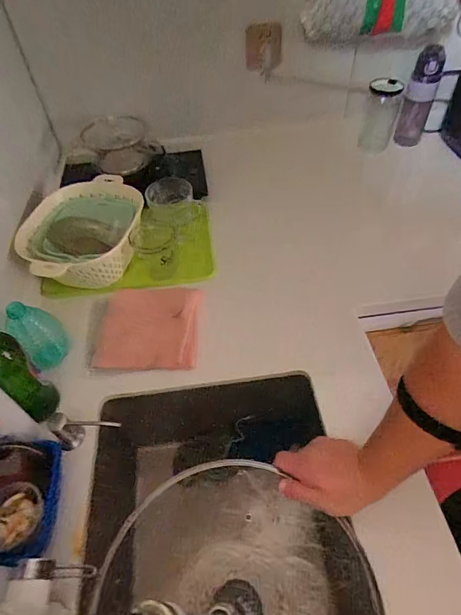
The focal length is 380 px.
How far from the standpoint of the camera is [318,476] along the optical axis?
0.489m

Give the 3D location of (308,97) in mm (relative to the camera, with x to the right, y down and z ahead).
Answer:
(199, -538, 965)

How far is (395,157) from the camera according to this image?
1183mm

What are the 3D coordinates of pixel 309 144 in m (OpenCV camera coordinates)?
(0.231, -0.477, 1.104)

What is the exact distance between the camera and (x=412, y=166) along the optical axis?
1208 millimetres

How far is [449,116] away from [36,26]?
1092 millimetres

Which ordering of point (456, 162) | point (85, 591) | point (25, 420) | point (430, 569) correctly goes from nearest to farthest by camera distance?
point (85, 591), point (25, 420), point (430, 569), point (456, 162)

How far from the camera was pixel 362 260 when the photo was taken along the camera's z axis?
153.5 centimetres

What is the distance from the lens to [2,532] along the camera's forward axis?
0.453m

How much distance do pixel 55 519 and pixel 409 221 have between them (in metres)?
1.382

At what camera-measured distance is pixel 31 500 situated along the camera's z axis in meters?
0.489

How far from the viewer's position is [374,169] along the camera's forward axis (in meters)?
1.222

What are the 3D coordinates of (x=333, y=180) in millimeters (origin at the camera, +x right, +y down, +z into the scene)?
(349, -430, 1281)

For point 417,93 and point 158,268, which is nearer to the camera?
point 158,268

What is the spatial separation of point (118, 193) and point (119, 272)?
0.612 ft

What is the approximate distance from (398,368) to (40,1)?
41.22 inches

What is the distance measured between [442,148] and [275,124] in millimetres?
563

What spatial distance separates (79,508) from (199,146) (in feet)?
3.099

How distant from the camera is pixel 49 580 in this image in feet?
1.313

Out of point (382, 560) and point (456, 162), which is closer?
point (382, 560)

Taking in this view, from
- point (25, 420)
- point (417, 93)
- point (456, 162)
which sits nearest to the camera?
point (25, 420)

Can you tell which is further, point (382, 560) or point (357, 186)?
point (357, 186)

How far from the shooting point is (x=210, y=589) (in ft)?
1.480
